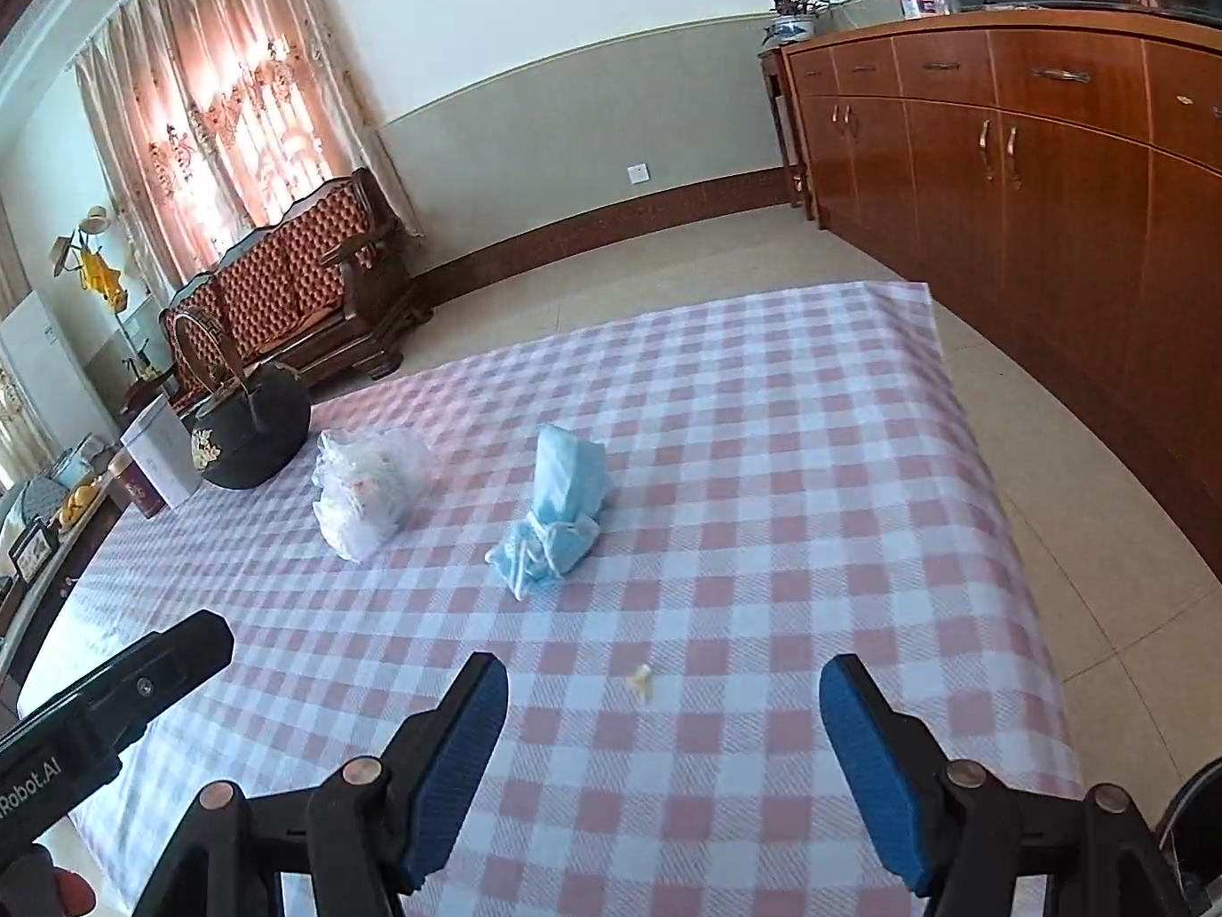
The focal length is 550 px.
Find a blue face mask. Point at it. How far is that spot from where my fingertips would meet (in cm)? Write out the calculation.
Where the fingertips would meet: pixel (665, 669), depth: about 12.9 cm
Blue face mask: pixel (544, 545), depth: about 21.7 cm
Forward = object depth - fingertip depth = 21.7 - 12.9 = 8.8 cm
Right of the fingertips: about -4.8 cm
Down from the fingertips: about -2.6 cm
Straight-line distance = sqrt(forward^2 + right^2 + down^2) = sqrt(8.8^2 + (-4.8)^2 + (-2.6)^2) = 10.4 cm
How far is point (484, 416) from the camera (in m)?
0.37
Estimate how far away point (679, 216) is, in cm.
227.1
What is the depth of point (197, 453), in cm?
37.8
